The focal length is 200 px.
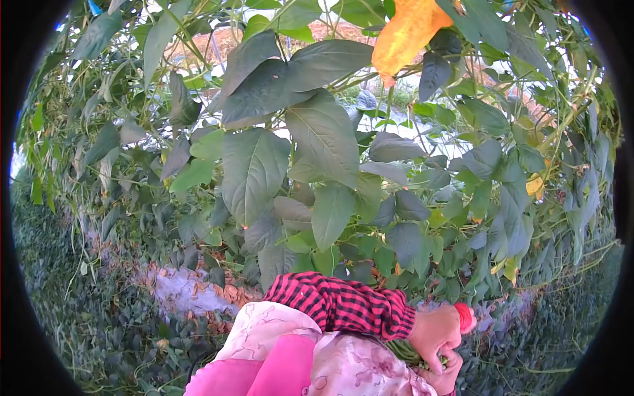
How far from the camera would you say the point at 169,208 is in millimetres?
504

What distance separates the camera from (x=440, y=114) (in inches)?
16.15

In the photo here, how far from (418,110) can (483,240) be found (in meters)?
0.337

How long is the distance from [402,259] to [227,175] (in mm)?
330

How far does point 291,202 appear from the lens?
14.06 inches

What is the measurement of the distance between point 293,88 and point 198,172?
19.1 cm

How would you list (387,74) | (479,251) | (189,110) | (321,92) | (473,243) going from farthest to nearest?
(479,251) > (473,243) > (189,110) > (321,92) > (387,74)

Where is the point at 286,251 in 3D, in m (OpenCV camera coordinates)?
(-0.064, 0.110, 0.368)

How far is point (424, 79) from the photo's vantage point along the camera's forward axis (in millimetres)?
191

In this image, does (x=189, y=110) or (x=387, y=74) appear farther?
(x=189, y=110)

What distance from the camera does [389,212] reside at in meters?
0.392

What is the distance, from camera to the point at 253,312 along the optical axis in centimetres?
22.4

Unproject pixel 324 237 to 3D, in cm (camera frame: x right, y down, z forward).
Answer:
(0.5, 6.2, 27.9)

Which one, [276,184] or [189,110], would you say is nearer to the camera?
[276,184]

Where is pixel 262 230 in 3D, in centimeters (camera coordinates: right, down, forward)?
(-11.6, 7.5, 38.6)

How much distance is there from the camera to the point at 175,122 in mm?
298

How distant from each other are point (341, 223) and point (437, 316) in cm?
22.2

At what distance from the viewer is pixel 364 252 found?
2.143ft

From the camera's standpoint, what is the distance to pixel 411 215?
388 millimetres

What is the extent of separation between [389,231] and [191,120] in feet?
1.463

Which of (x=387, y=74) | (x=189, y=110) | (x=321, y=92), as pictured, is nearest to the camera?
(x=387, y=74)

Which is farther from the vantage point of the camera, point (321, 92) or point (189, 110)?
point (189, 110)

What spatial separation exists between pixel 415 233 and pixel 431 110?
0.983 ft
